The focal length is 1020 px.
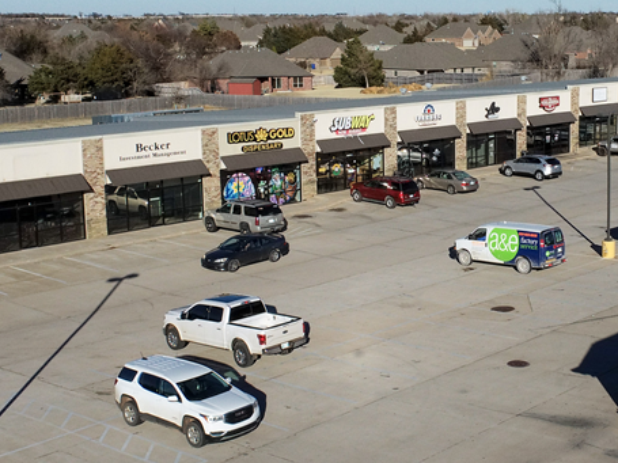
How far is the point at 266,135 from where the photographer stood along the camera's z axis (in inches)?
1954

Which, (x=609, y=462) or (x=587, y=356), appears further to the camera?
(x=587, y=356)

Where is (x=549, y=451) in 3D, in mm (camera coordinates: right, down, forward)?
(4750, 4383, 19806)

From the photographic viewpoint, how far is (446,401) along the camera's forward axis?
75.7ft

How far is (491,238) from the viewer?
115 ft

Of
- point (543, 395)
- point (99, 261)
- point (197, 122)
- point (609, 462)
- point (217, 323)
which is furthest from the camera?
point (197, 122)

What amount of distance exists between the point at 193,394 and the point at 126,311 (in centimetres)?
1102

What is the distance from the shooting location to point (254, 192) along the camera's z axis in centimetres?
4910

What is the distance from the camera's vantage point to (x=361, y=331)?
28834 millimetres

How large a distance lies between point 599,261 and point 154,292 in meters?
15.4

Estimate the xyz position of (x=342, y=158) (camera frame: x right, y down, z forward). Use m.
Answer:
(1.81, -3.79, 52.99)

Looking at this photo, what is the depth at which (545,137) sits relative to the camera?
2460 inches

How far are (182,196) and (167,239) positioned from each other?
3.71 metres

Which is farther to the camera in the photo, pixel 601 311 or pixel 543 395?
pixel 601 311

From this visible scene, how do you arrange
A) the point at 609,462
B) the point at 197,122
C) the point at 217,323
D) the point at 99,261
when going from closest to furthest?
the point at 609,462, the point at 217,323, the point at 99,261, the point at 197,122

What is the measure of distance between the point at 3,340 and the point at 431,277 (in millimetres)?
13297

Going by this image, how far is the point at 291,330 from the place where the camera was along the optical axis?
26.9m

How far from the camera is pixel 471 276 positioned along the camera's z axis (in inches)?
1358

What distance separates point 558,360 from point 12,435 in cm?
1264

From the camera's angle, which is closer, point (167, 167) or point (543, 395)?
point (543, 395)

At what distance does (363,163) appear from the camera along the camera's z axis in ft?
177

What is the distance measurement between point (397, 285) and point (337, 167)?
19.8 metres

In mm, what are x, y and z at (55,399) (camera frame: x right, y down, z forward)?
(-5769, 3900, 25166)
